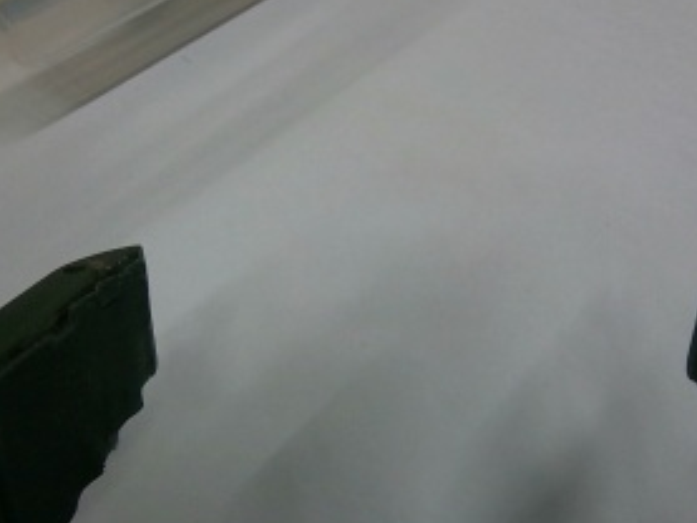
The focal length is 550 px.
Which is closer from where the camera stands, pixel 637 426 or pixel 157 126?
pixel 637 426

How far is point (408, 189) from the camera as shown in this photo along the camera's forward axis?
163mm

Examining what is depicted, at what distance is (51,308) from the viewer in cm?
7.1

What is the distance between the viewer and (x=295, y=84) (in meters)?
0.192

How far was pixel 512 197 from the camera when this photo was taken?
0.160 metres

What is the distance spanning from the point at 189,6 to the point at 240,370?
16.2 cm

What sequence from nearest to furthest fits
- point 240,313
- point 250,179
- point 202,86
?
1. point 240,313
2. point 250,179
3. point 202,86

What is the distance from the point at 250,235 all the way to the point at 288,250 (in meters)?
0.013

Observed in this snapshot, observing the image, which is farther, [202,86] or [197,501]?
[202,86]

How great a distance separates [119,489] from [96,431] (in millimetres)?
56

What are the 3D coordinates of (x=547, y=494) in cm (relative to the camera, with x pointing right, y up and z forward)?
(4.3, -5.0, 11.6)

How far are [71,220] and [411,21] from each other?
0.464 feet

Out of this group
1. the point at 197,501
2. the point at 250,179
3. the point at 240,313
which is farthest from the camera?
the point at 250,179

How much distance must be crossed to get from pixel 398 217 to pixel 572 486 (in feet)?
0.267

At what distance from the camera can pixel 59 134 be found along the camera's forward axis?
185 mm

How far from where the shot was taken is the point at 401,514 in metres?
0.116

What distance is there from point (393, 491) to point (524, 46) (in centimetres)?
16.1

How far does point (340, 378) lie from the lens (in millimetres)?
133

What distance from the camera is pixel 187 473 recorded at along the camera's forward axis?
0.123 meters

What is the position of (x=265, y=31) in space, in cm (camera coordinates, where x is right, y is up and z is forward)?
(-3.2, 8.9, 21.1)

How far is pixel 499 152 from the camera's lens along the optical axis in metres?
0.169

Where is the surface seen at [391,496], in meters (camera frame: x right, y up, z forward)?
(0.009, -0.050, 0.118)
